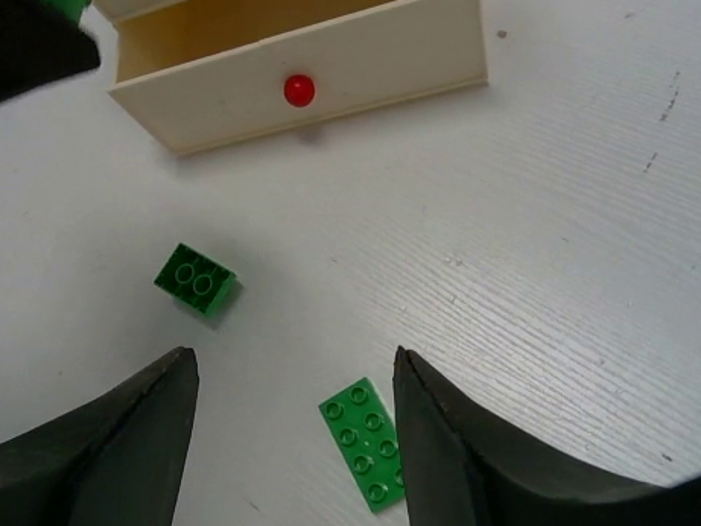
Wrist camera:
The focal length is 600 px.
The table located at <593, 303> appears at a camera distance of 31.2 cm.
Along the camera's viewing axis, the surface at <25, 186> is 47.3 cm out.
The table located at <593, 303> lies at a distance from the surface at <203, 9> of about 36.1 cm.
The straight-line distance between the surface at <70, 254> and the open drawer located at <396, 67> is 26.7 cm.
